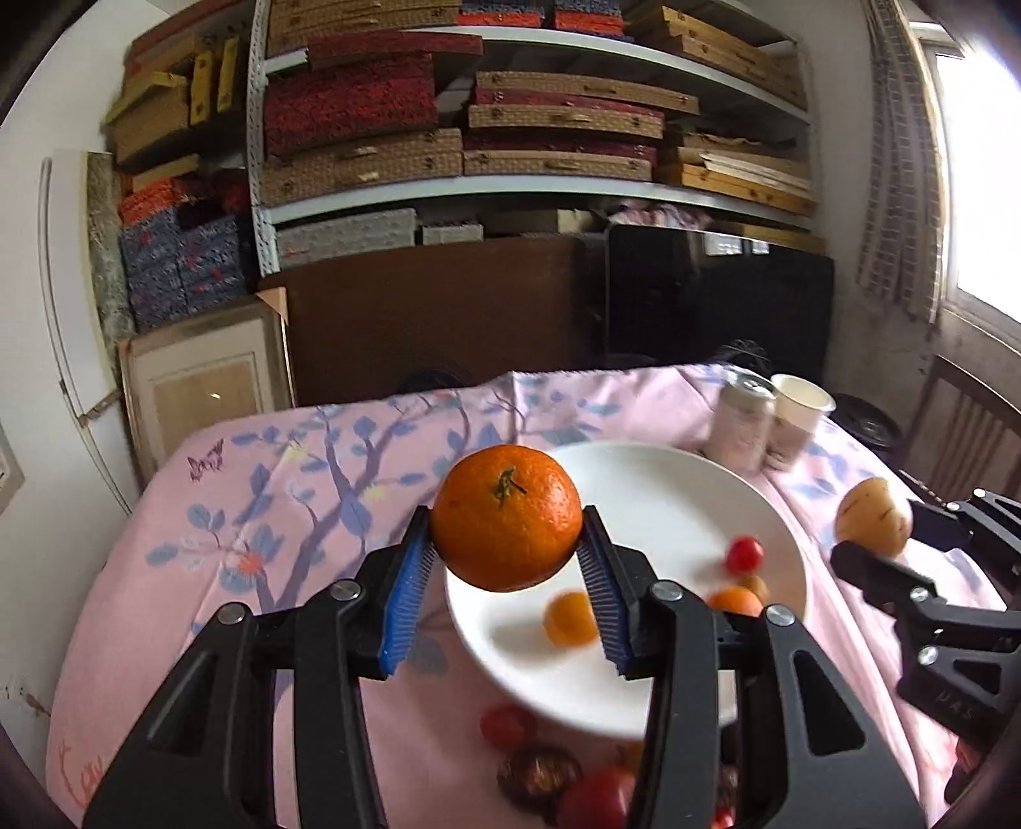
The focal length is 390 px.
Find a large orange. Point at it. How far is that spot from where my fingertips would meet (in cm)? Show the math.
Where the fingertips would meet: at (503, 522), depth ~ 13.1 cm
Large orange: at (505, 522), depth ~ 9.9 cm
Ahead = object depth - fingertip depth = 9.9 - 13.1 = -3.2 cm
Right of the fingertips ~ 0.0 cm
Down from the fingertips ~ -0.9 cm
Straight-line distance = sqrt(ahead**2 + right**2 + down**2) = sqrt((-3.2)**2 + 0.0**2 + (-0.9)**2) = 3.3 cm
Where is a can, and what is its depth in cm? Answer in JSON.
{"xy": [742, 418], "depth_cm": 31.8}
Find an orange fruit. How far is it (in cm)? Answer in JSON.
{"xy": [568, 620], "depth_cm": 19.7}
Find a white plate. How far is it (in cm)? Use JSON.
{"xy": [671, 505], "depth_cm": 31.2}
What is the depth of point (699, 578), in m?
0.248
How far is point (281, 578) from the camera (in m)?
0.255
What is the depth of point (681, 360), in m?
1.065
